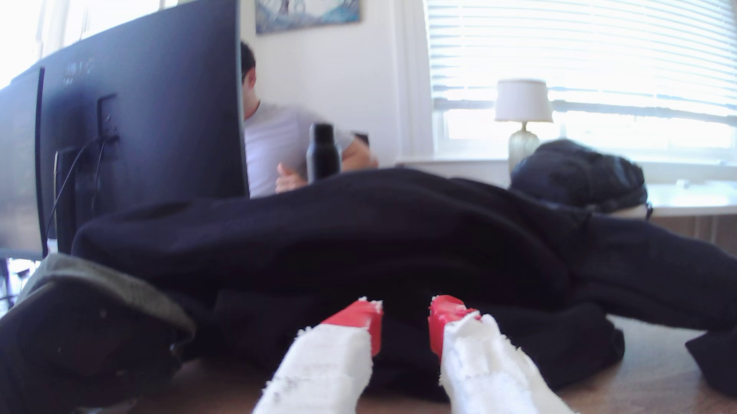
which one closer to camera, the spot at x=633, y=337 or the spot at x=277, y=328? The spot at x=277, y=328, by the look of it.
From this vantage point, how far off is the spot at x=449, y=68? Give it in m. Roughly 2.06 m from the viewpoint.
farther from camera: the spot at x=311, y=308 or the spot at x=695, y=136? Looks like the spot at x=695, y=136.
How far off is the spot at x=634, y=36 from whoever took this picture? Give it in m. 1.93 m from the camera.
